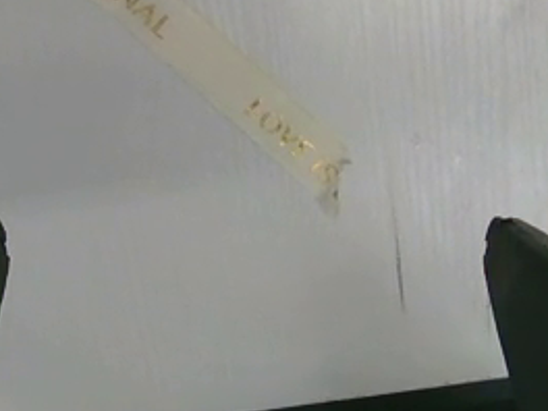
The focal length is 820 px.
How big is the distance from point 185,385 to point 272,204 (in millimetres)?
96

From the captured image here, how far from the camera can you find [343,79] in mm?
354

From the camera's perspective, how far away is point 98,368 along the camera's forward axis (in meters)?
0.390

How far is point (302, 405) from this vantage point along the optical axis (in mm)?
405

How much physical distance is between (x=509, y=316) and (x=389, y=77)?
0.226 m

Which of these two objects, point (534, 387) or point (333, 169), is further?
point (333, 169)

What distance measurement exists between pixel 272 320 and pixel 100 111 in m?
0.123

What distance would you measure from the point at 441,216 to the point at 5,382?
21.2cm

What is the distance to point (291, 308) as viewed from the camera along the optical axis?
38.7cm

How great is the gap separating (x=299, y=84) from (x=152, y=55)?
0.206ft

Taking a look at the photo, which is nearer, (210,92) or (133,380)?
(210,92)

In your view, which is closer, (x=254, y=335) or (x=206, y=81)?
(x=206, y=81)

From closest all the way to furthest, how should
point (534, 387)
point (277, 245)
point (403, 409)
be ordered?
point (534, 387) → point (277, 245) → point (403, 409)

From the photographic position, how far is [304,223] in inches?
14.71

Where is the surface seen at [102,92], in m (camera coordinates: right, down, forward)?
(-0.071, -0.047, 0.348)

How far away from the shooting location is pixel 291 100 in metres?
0.355

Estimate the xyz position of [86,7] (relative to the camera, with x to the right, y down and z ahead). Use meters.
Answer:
(-0.075, -0.080, 0.336)

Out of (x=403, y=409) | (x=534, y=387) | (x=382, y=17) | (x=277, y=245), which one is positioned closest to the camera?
(x=534, y=387)

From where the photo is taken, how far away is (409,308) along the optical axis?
392 mm

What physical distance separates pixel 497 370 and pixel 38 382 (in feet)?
0.702

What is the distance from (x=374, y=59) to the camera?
13.87 inches

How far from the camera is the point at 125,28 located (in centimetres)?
33.9

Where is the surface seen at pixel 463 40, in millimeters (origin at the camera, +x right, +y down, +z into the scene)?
(81, -70, 353)
